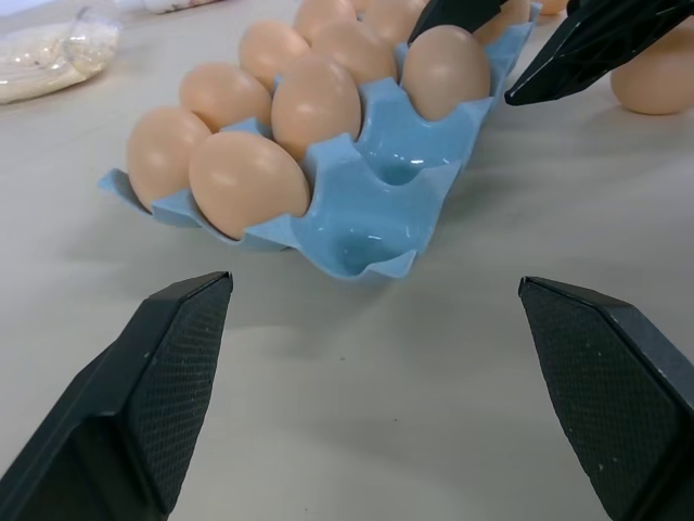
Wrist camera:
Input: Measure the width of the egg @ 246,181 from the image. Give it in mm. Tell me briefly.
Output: Looks like 38 mm.
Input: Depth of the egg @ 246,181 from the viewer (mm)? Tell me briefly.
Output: Roughly 147 mm from the viewpoint.
